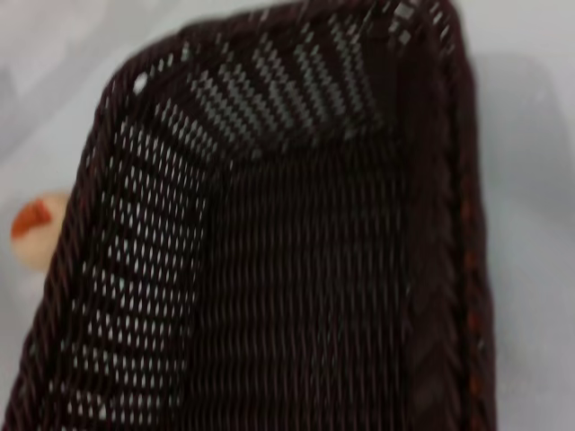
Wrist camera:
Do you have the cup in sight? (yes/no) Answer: No.
In this picture, how far from the camera is the basket at x=296, y=270? Report lengths in cm. Reply in plain English. Answer: The basket at x=296, y=270 sits about 33.4 cm away.
From where this photo was taken, how far away is the spot at pixel x=561, y=242? Report lengths in cm. Reply in plain English. Answer: The camera is 28.3 cm from the spot at pixel x=561, y=242.
